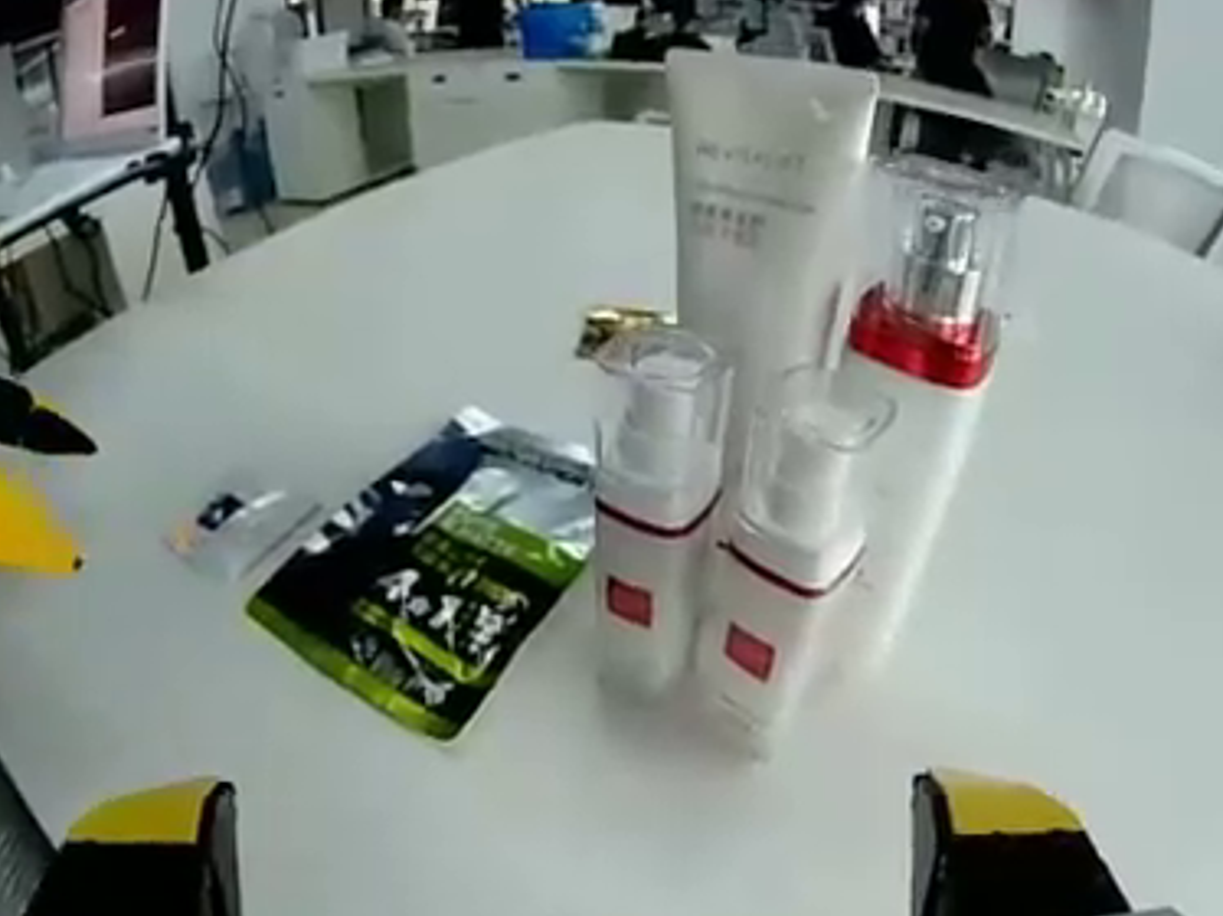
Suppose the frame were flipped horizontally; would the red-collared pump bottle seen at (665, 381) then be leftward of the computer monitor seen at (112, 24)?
yes
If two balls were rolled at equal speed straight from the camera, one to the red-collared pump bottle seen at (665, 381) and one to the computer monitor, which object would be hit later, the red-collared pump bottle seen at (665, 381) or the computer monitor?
the computer monitor
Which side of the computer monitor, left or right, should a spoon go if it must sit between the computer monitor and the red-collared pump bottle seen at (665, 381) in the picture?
right
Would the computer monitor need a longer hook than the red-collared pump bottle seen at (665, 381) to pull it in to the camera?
yes
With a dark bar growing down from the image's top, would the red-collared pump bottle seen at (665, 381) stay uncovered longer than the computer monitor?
yes
